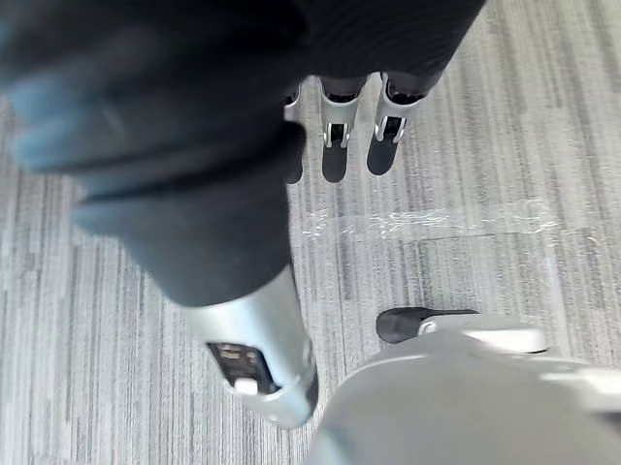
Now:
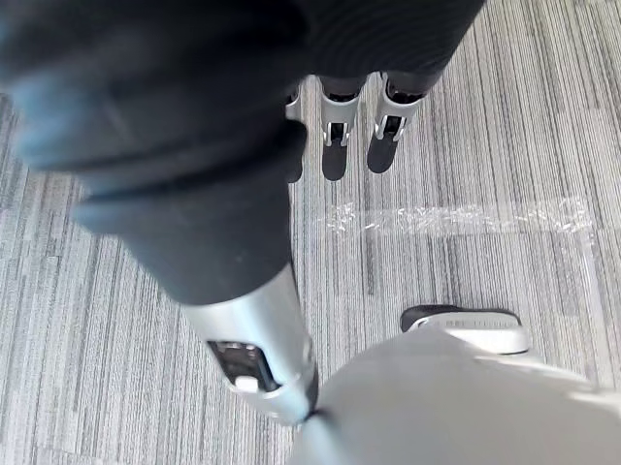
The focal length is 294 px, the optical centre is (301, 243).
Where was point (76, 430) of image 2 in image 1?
[70, 439]
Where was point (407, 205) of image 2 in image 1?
[379, 211]
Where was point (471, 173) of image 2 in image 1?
[439, 177]
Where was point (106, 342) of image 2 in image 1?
[92, 354]
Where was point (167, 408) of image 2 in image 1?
[156, 415]
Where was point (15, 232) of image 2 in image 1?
out of view
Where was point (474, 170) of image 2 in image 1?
[442, 173]
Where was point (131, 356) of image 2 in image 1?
[118, 367]
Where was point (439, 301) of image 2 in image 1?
[411, 304]
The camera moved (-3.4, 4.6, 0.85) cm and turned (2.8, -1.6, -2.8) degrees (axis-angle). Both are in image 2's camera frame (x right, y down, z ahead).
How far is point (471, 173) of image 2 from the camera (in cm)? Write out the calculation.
Same point in image 1: (439, 177)
Lens distortion: small
With the camera's turn undone = (439, 177) rotated by (-2.8, 1.6, 2.8) degrees = (451, 198)
Disparity in y = 198 - 173 = 25 px
Pixels from centre = 198 - 243 = -45 px
Depth = (focal length * move down - pixels from centre * move ahead) / disparity = (294 * 4.6 - (-45) * 0.85) / 25 = (1352.4 - (-38.25)) / 25 = 1390.65 / 25 = 55.6 cm
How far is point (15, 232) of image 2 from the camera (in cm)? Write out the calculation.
Same point in image 1: out of view, so can't triangulate
Depth ≈ 97.5 cm
